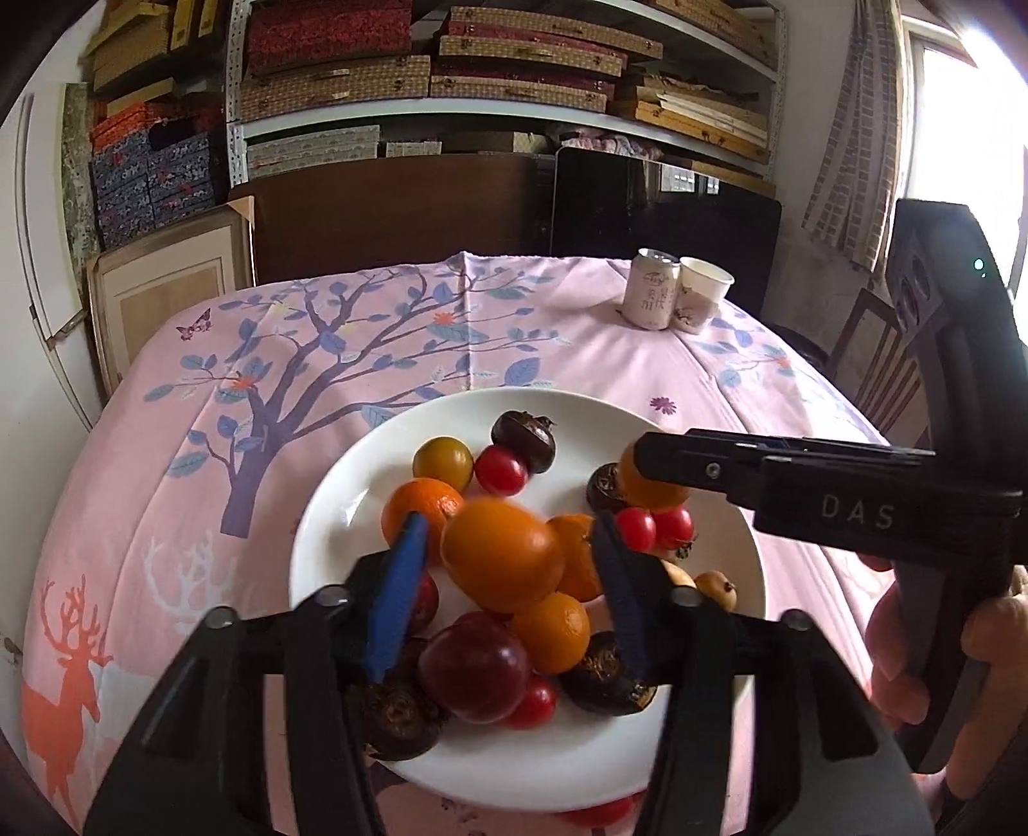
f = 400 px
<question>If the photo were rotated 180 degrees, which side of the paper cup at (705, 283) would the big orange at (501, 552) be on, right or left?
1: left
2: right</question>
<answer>2</answer>
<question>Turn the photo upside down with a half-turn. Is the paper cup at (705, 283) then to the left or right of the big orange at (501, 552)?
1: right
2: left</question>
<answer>2</answer>
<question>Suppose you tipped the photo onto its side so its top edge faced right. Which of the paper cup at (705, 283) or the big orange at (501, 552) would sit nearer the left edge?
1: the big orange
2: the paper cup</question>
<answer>1</answer>
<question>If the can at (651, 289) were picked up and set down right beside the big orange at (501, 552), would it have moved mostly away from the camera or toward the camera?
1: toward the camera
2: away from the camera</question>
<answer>1</answer>
